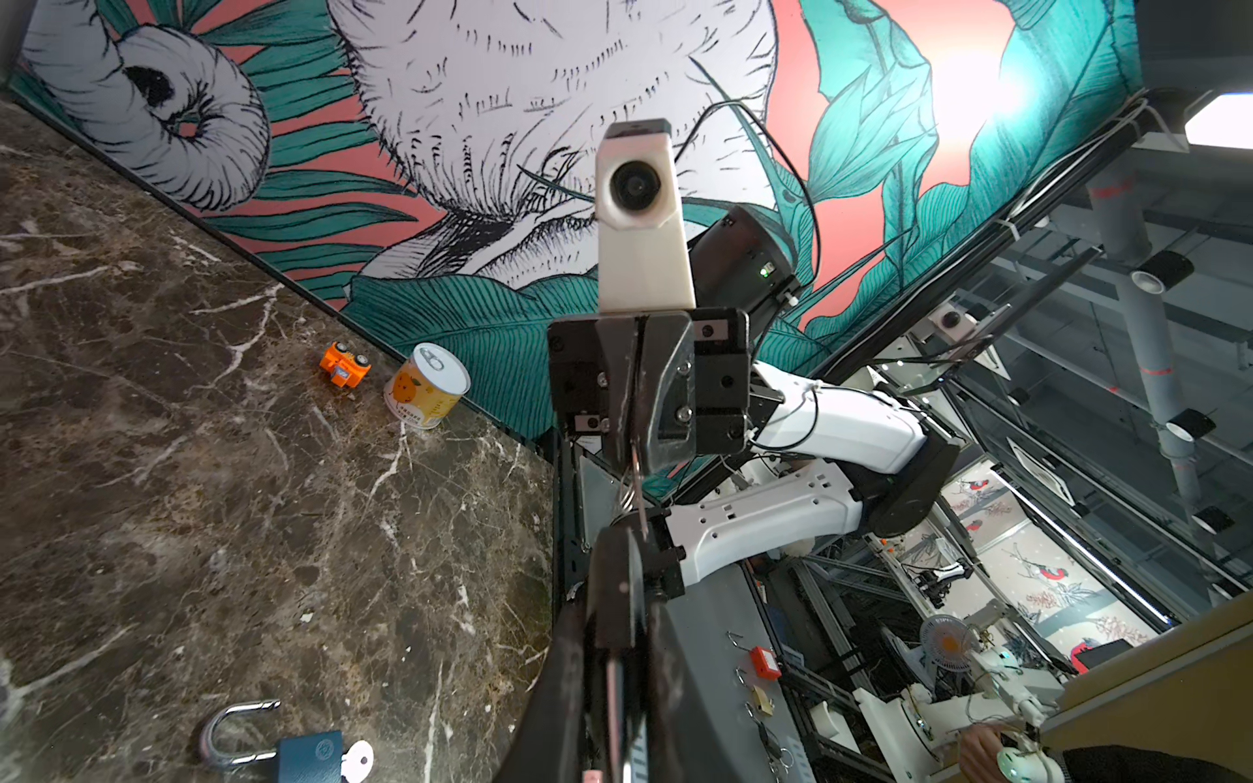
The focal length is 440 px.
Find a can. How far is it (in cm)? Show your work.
Position in the image: (428, 384)
Edges: (399, 418), (452, 354)
Apparent size = √((452 - 399)² + (418 - 354)²) = 83 px
Real size ≈ 9.4 cm
Depth = focal length × real size / apparent size = 440 × 9.4 / 83 = 49.8 cm
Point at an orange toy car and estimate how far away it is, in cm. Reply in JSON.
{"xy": [346, 365], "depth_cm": 46.7}
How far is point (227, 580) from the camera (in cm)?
29.5
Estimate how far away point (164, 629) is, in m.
0.259
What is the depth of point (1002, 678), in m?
0.754
